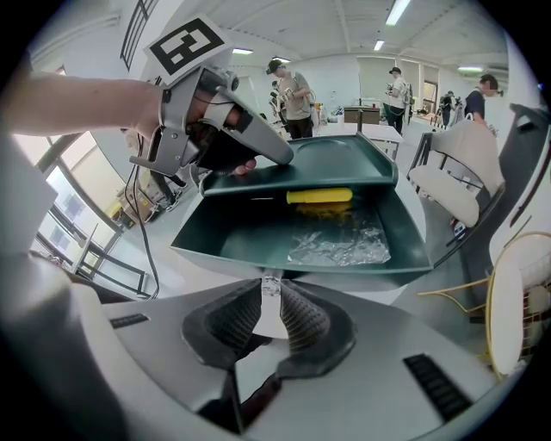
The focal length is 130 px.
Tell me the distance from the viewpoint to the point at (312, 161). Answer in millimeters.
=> Roughly 159 mm.
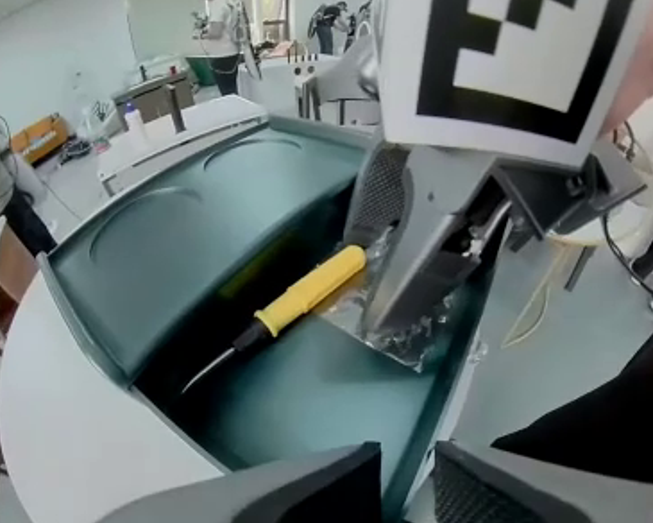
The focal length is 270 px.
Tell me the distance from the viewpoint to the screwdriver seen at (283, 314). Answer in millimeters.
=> Roughly 174 mm.
